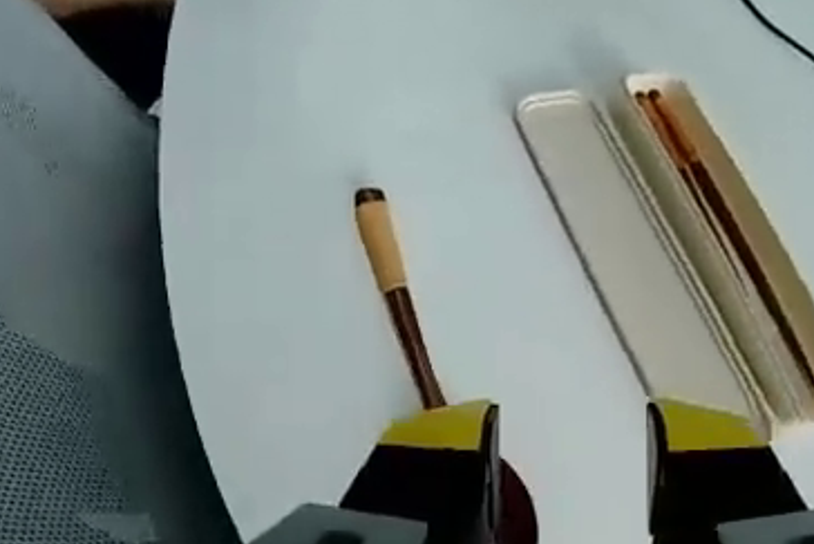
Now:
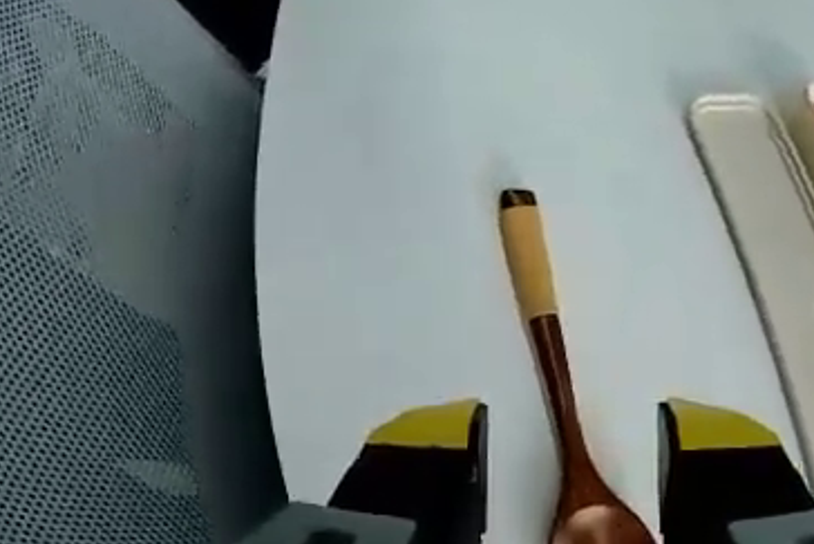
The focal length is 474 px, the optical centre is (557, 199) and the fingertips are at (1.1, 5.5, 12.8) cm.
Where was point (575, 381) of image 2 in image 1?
[430, 343]
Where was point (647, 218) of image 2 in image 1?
[481, 203]
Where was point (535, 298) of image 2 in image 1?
[389, 275]
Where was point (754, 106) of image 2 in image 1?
[578, 99]
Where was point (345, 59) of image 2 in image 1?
[225, 90]
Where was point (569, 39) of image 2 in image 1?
[412, 55]
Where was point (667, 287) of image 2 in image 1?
[502, 260]
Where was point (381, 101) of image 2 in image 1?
[255, 124]
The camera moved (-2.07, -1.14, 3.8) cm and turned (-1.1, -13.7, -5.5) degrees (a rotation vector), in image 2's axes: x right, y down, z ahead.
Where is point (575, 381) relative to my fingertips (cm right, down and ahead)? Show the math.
Same point in image 1: (430, 343)
Lens distortion: small
Corrected for the turn = (430, 343) rotated by (1.1, 13.7, 5.5) degrees = (534, 321)
Parallax in y = 321 - 381 = -60 px
Pixels from centre = 321 - 199 = 122 px
Depth = (focal length × move down - pixels from centre × move ahead) / parallax = (474 × (-1.14) - 122 × 3.8) / (-60) = (-540.36 - 463.6) / (-60) = -1003.96 / (-60) = 16.7 cm
Right of the camera ≈ 0.7 cm
Down from the camera ≈ 6.8 cm
Offset = (right, down, depth) - fingertips = (0.7, 6.8, 16.7) - (1.1, 5.5, 12.8) = (-0.4, 1.3, 3.9) cm
Would closing now pinch that exact spot? no
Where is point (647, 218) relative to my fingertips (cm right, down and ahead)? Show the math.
Same point in image 1: (481, 203)
Lens distortion: small
Corrected for the turn = (481, 203) rotated by (1.1, 13.7, 5.5) degrees = (595, 192)
Parallax in x = 595 - 647 = -52 px
Pixels from centre = 595 - 557 = 38 px
Depth = (focal length × move right - pixels from centre × move ahead) / parallax = (474 × (-2.07) - 38 × 3.8) / (-52) = (-981.18 - 144.4) / (-52) = -1125.58 / (-52) = 21.6 cm
Right of the camera = (x - centre x) × depth / focal length = (647 - 557) × 21.6 / 474 = 4.1 cm
Down from the camera = (y - centre y) × depth / focal length = (218 - 199) × 21.6 / 474 = 0.9 cm
Offset = (right, down, depth) - fingertips = (4.1, 0.9, 21.6) - (1.1, 5.5, 12.8) = (3.0, -4.6, 8.8) cm
Would closing now pinch that exact spot? no
